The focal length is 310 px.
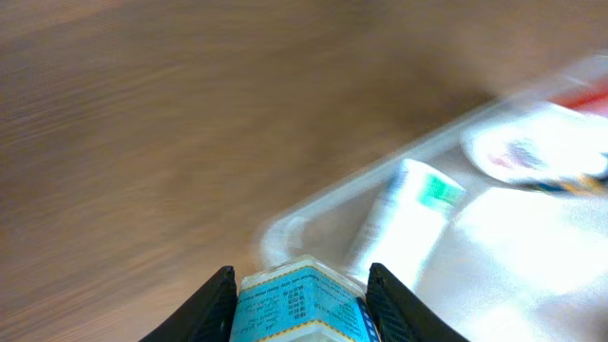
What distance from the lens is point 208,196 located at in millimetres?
301

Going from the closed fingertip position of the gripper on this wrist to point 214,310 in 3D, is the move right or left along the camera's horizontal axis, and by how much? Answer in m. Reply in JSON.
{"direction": "left", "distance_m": 0.021}

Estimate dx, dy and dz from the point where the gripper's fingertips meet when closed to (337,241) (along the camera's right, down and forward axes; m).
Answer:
(0.033, 0.035, 0.210)

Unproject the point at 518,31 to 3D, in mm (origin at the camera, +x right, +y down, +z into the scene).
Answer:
(235, -155, 337)

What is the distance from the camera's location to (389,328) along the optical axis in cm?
7.4

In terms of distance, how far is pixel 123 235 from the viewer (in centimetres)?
29.2

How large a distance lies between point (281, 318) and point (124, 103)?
0.305m

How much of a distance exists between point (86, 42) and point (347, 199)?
304mm

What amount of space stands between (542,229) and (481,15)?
24.0 centimetres

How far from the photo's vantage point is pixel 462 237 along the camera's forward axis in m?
0.315

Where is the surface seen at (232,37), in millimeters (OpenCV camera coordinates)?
(-75, -138, 315)

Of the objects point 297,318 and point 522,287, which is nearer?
point 297,318

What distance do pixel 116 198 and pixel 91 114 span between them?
3.39 inches

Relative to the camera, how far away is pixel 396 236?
28.0cm

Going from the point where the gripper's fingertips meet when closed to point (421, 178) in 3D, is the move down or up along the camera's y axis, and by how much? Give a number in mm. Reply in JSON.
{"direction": "up", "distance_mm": 28}

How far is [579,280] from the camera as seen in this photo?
0.320 metres

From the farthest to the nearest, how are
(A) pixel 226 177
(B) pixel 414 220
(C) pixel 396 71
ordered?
(C) pixel 396 71, (A) pixel 226 177, (B) pixel 414 220

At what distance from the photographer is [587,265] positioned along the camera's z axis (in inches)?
12.68

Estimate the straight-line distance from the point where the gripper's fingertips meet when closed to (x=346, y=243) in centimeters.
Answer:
21.8

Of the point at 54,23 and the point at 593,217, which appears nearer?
the point at 54,23

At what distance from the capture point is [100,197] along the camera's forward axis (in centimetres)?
29.4

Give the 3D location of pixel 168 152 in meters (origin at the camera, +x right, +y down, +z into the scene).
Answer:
(-0.134, -0.019, 0.301)

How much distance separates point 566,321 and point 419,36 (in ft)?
1.098

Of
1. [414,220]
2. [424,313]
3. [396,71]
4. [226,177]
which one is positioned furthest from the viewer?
[396,71]

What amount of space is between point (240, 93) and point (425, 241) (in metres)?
0.229

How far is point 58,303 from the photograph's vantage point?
28.3cm

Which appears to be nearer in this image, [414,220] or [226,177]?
[414,220]
